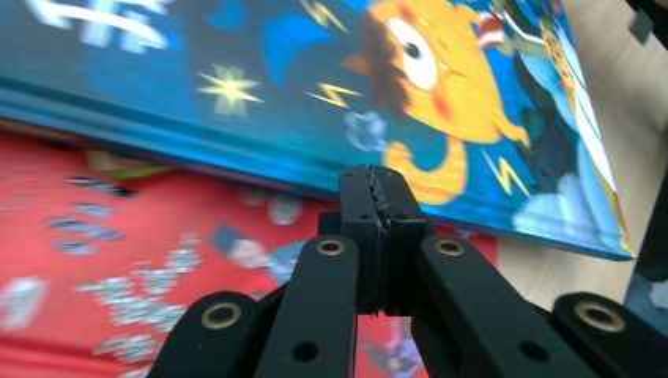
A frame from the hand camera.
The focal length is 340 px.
From where this photo was taken, how far away is the red book at (118, 260) (m)? Just the number.

0.099

Measure how much further back the blue book at (276, 77) is relative to the point at (65, 348). [m] Just the number.

0.026

Find the real distance, not the image one, between the blue book at (276, 77) and the point at (65, 348). [m] Just the number.

0.098

Compare the depth of the point at (531, 30) and the point at (635, 104); which is closer to the camera?

point at (531, 30)

Of the point at (515, 60) and the point at (618, 177), is the latter farther from the camera?

Yes

Say which is nearer to the lens: the point at (177, 100) or the point at (482, 112).

point at (177, 100)

